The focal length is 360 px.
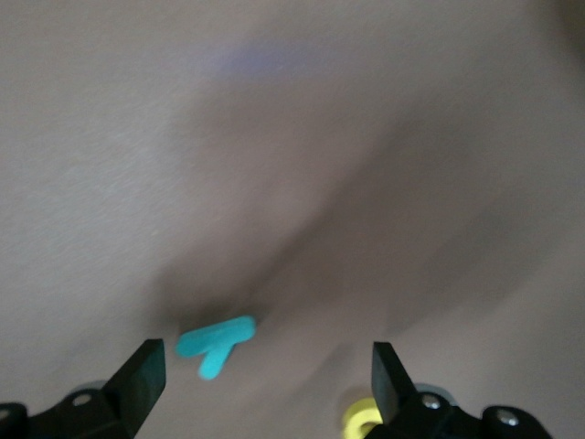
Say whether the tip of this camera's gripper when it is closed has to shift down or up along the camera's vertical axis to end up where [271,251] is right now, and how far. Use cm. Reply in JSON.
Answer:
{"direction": "up", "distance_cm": 4.6}

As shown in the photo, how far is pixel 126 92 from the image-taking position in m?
0.138

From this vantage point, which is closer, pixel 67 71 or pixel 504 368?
pixel 67 71

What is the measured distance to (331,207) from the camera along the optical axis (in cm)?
15.6

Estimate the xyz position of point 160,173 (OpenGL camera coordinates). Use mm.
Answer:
(-56, 20, -146)

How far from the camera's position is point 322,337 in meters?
0.169

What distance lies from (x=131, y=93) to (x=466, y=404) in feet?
0.720

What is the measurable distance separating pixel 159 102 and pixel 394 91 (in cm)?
9.6

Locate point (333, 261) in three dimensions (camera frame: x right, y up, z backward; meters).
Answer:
(0.017, -0.018, -0.161)

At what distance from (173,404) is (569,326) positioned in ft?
0.669

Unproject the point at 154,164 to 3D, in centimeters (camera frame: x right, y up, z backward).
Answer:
(-5.8, 2.3, -14.5)

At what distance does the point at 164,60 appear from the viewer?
137mm

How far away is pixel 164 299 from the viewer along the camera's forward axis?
15.8 centimetres

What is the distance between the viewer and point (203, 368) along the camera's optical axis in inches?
6.37

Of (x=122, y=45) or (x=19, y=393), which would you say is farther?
(x=19, y=393)

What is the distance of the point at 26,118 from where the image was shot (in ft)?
0.450

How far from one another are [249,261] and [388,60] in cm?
10.3

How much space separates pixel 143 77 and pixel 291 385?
6.02 inches

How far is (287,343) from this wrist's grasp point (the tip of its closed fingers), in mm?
9

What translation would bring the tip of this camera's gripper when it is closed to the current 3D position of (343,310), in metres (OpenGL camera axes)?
(0.034, 0.017, -0.003)

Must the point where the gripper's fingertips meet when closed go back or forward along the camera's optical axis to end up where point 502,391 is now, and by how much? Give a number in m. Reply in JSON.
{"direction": "forward", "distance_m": 0.022}

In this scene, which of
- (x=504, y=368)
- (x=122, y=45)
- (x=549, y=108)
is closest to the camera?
(x=122, y=45)

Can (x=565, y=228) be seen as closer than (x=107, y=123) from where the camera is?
No

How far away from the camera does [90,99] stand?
0.452 feet

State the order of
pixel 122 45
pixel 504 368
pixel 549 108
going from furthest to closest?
pixel 504 368
pixel 549 108
pixel 122 45

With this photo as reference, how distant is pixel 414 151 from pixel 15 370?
0.204 metres

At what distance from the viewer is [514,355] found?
0.181 meters
